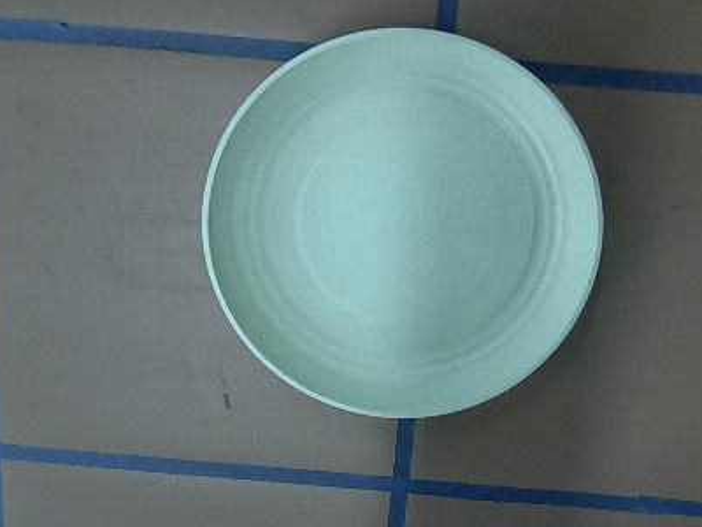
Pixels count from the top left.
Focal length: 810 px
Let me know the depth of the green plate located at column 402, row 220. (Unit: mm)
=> About 427 millimetres.
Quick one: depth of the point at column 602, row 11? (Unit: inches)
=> About 15.5 inches.
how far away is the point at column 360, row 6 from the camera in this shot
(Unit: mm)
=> About 402 millimetres.
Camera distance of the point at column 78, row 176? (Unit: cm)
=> About 43.7 centimetres.
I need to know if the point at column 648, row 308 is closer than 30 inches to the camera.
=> Yep.
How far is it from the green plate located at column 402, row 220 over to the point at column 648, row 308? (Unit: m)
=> About 0.142 metres.
